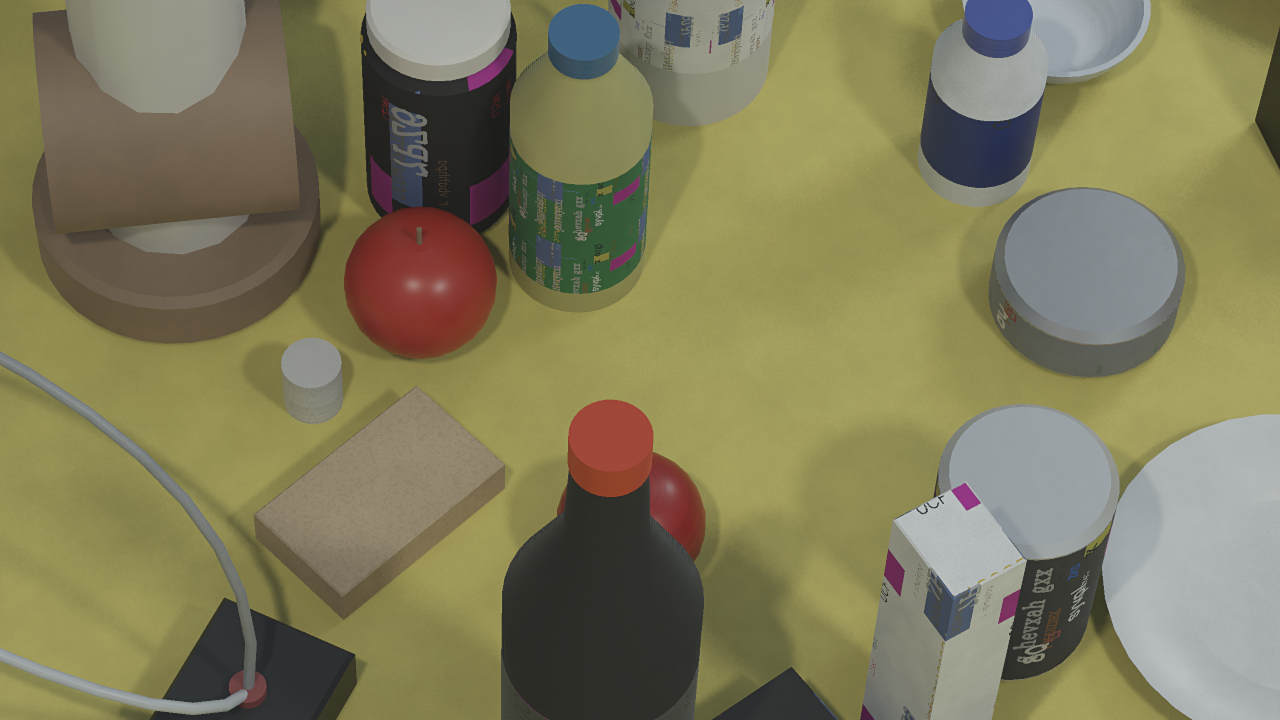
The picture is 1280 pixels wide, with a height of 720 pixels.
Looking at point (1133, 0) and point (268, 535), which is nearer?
point (268, 535)

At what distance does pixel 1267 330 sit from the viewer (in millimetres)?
1817

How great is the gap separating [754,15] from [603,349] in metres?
0.17

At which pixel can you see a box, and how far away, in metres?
(379, 502), 1.728 metres

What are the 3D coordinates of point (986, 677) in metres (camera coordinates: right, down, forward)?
(0.138, 0.126, 1.610)

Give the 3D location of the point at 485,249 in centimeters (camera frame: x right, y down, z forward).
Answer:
(-6.8, -4.8, 177.1)

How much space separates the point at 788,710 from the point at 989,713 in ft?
0.27

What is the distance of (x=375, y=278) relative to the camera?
1.75m

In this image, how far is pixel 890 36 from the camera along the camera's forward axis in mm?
1902

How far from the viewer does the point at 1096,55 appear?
6.210ft

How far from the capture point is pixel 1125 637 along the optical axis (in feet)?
5.61

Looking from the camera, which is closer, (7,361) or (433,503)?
(7,361)

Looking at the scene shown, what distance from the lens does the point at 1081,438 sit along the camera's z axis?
65.06 inches

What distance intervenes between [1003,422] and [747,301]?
7.77 inches

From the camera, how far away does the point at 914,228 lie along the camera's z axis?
1842mm

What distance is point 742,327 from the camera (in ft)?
5.94

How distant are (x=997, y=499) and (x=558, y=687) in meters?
0.23

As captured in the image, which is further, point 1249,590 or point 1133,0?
point 1133,0
